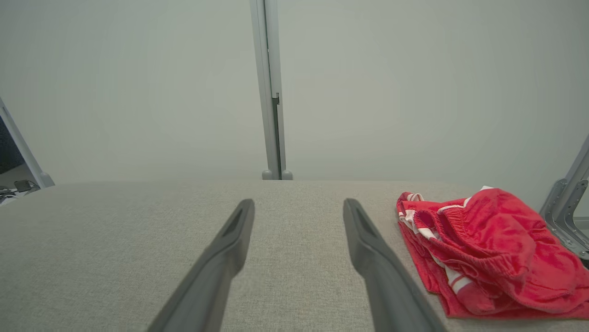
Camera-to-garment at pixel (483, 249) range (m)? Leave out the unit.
0.204
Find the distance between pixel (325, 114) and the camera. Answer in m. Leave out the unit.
0.727
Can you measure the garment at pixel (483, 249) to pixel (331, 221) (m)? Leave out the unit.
0.192
